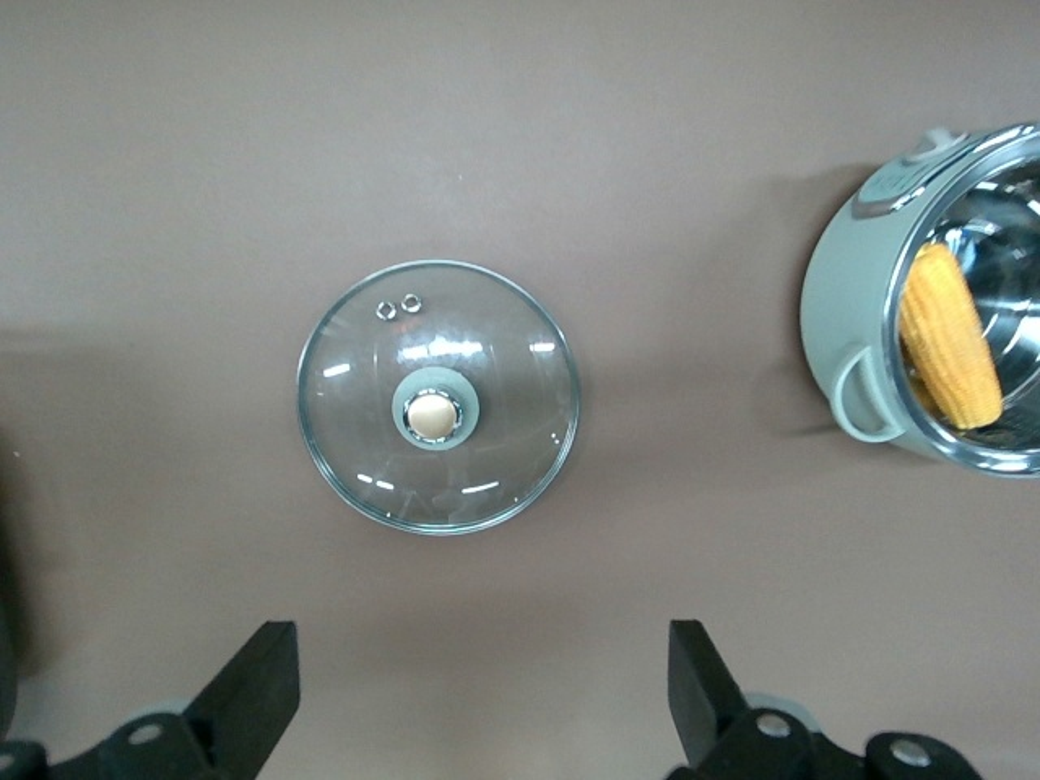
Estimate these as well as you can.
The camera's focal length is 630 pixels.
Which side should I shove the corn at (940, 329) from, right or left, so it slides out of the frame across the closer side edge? Left
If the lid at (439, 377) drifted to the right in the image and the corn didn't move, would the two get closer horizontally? Yes
